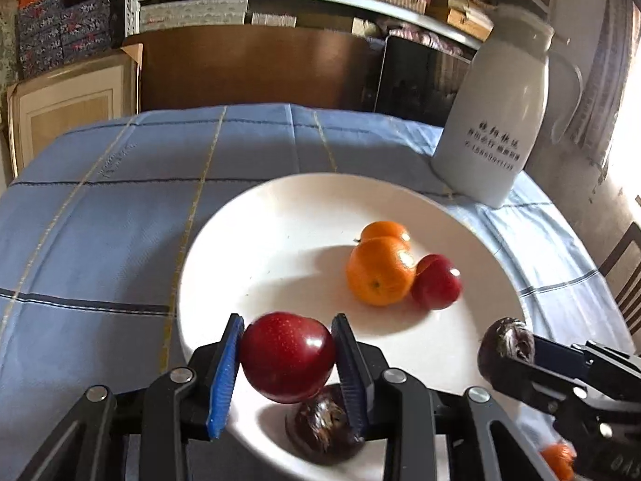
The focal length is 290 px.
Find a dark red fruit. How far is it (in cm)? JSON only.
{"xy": [286, 351], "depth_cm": 9.8}
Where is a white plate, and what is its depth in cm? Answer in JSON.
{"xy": [276, 248], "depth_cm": 22.3}
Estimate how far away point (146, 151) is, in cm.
33.2
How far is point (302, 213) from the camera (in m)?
0.25
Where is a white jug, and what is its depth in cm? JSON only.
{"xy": [496, 116], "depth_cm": 26.0}
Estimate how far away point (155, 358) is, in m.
0.16
